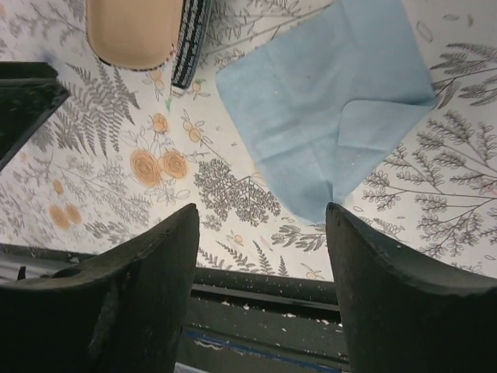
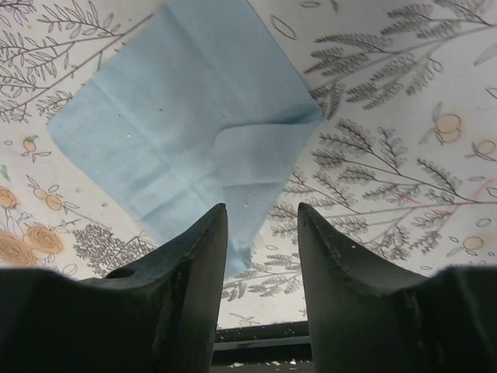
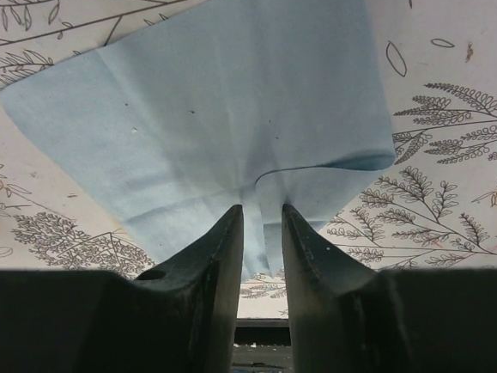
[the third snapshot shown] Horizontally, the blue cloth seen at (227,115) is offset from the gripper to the left.
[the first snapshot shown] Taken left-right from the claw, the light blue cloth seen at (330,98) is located 5 centimeters to the right.
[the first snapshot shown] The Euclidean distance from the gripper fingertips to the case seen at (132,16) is 17 centimeters.
